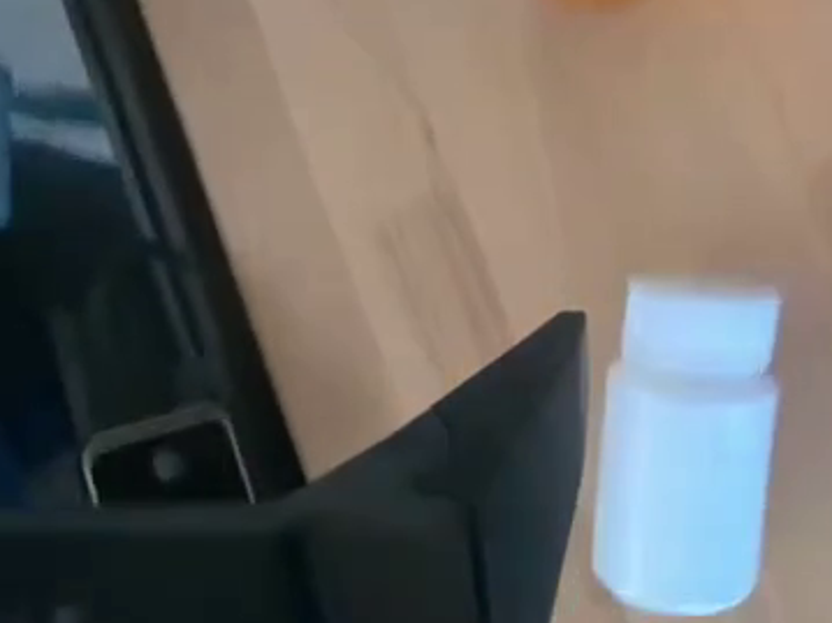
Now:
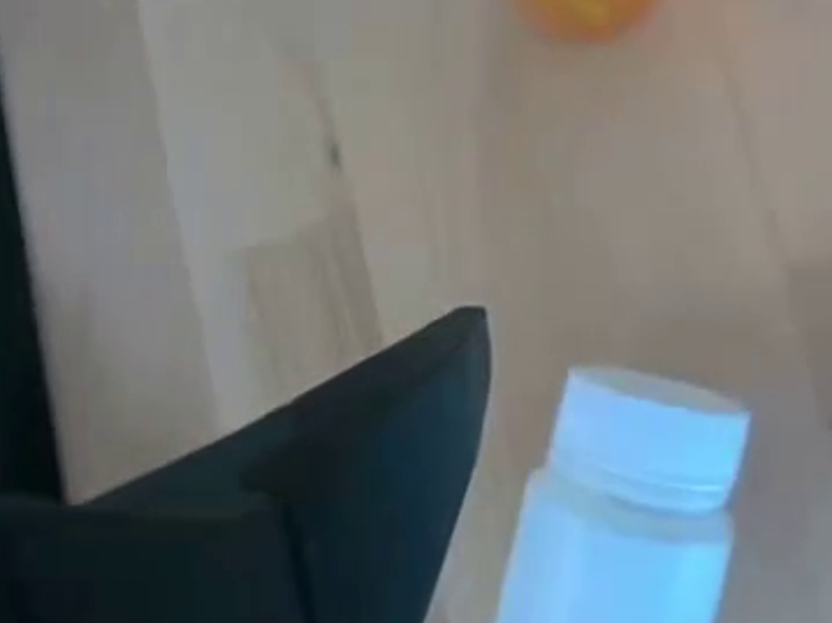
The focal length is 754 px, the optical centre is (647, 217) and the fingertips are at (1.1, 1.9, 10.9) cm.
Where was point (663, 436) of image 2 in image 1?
[709, 324]
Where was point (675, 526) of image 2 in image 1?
[727, 392]
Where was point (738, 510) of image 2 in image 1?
[779, 369]
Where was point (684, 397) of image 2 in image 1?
[724, 295]
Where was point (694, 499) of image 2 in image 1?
[740, 366]
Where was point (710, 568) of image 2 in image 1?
[760, 420]
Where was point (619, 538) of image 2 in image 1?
[686, 406]
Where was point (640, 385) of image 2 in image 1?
[691, 289]
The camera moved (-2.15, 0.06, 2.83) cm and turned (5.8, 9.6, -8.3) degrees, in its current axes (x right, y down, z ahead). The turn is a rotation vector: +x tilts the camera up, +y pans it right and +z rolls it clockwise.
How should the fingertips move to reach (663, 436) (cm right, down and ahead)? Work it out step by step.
Same point in image 1: (709, 324)
Lens distortion: small
With the camera's turn undone = (709, 324) rotated by (-5.8, -9.6, 8.3) degrees = (561, 402)
Parallax in x = 561 - 663 = -102 px
Pixels from centre = 561 - 647 = -86 px
Depth = (focal length * move right - pixels from centre * move ahead) / parallax = (754 * (-2.15) - (-86) * 2.83) / (-102) = (-1621.1 - (-243.38)) / (-102) = -1377.72 / (-102) = 13.5 cm
Right of the camera = (x - centre x) * depth / focal length = (663 - 647) * 13.5 / 754 = 0.3 cm
Down from the camera = (y - centre y) * depth / focal length = (436 - 217) * 13.5 / 754 = 3.9 cm
From the fingertips = (right, down, depth) - fingertips = (0.3, 3.9, 13.5) - (1.1, 1.9, 10.9) = (-0.8, 2.0, 2.6) cm
Would closing now pinch that exact spot? no
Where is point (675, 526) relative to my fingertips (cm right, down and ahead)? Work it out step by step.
Same point in image 1: (727, 392)
Lens distortion: small
With the camera's turn undone = (727, 392) rotated by (-5.8, -9.6, 8.3) degrees = (569, 475)
Parallax in x = 569 - 675 = -106 px
Pixels from centre = 569 - 647 = -78 px
Depth = (focal length * move right - pixels from centre * move ahead) / parallax = (754 * (-2.15) - (-78) * 2.83) / (-106) = (-1621.1 - (-220.74)) / (-106) = -1400.36 / (-106) = 13.2 cm
Right of the camera = (x - centre x) * depth / focal length = (675 - 647) * 13.2 / 754 = 0.5 cm
Down from the camera = (y - centre y) * depth / focal length = (526 - 217) * 13.2 / 754 = 5.4 cm
From the fingertips = (right, down, depth) - fingertips = (0.5, 5.4, 13.2) - (1.1, 1.9, 10.9) = (-0.6, 3.5, 2.3) cm
Would closing now pinch that exact spot? no
